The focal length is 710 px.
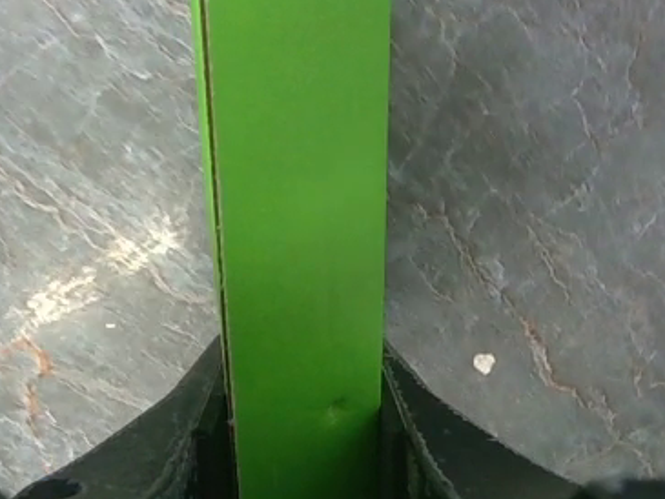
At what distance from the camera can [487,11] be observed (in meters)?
0.18

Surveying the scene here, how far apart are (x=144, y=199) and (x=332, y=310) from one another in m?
0.10

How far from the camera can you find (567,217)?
0.20m

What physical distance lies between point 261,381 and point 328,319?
13 millimetres

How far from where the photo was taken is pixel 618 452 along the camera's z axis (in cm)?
23.1

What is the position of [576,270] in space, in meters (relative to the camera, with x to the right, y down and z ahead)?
(0.070, 0.006, 0.206)

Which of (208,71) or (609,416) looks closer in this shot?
(208,71)

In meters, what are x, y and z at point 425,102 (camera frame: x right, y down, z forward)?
(0.024, -0.038, 0.186)

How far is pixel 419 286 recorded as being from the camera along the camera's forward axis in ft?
0.67

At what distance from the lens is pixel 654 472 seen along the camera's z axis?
235 mm

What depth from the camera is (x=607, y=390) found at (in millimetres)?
222

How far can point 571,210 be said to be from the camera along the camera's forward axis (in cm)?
20.0

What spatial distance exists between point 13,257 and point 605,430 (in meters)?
0.19

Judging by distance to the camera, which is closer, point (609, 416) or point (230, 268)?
point (230, 268)

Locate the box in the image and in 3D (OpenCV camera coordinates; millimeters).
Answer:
[294,153], at (-5, -12, 88)

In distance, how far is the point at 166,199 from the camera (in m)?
0.19

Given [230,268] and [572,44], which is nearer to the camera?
[230,268]

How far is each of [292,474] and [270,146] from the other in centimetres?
4.9
